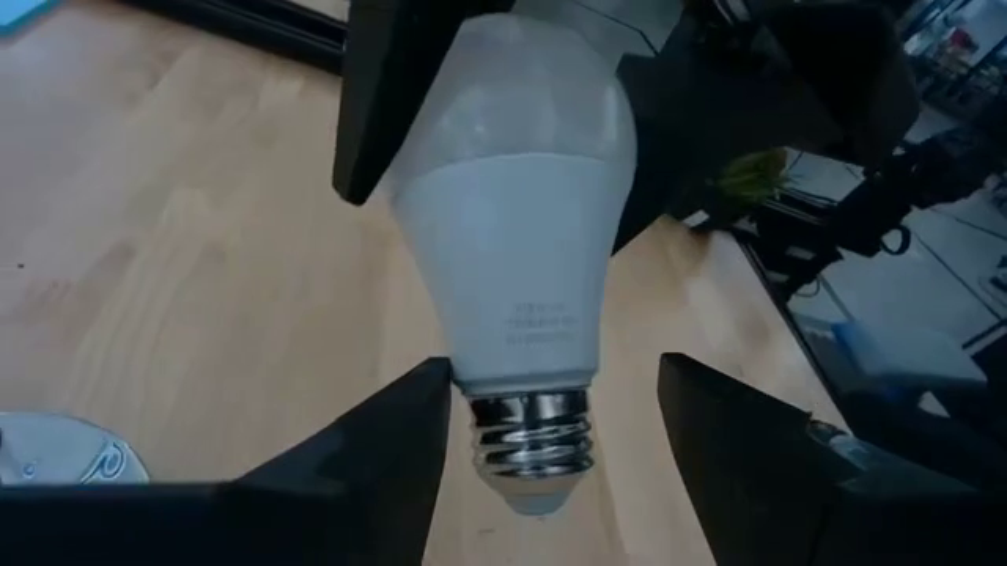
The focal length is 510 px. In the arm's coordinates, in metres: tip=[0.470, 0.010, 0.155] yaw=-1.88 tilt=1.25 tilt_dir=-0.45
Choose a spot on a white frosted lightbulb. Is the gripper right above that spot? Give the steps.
White frosted lightbulb: pixel (512, 236)
Going straight down, the gripper lands at: (554, 376)
Gap right in the picture ≈ -0.020 m
Gap up in the picture ≈ 0.008 m
Picture right, in the arm's axes = (cos(yaw), sin(yaw)) = (cos(-1.88), sin(-1.88)) = (-0.304, -0.953)
Picture up, in the arm's axes = (-sin(yaw), cos(yaw)) = (0.953, -0.304)
Move = gap right · picture right + gap up · picture up = -0.020 · (-0.304, -0.953) + 0.008 · (0.953, -0.304) = (0.014, 0.017) m
Goal = tip + move = (0.470, 0.010) + (0.014, 0.017) = (0.484, 0.027) m
Distance to move = √(0.014² + 0.017²) = 0.022 m
Lined up (within 0.02 m)? 0.022 ≥ 0.02, so no
